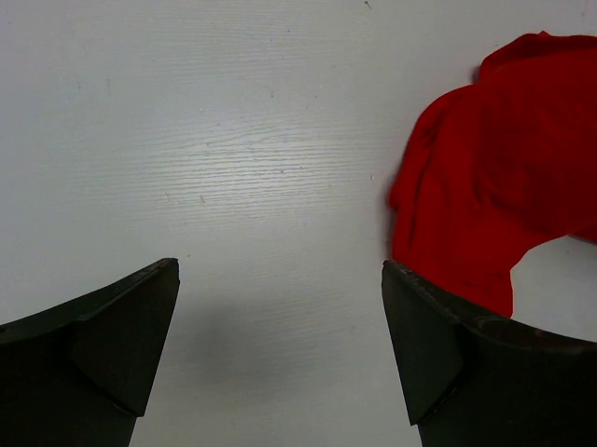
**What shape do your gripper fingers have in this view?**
They are dark, angular wedges that rise from the bottom corners of the view.

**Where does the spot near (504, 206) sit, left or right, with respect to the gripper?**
Aligning the TCP with the spot near (504, 206) requires a shift to the right.

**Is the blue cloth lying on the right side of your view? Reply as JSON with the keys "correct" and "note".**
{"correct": false, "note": "There is a cloth on the right, but it is red, not blue."}

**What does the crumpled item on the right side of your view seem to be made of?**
Soft fabric

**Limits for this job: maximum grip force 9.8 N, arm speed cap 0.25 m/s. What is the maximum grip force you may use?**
9.8 N

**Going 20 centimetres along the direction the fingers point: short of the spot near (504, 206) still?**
no

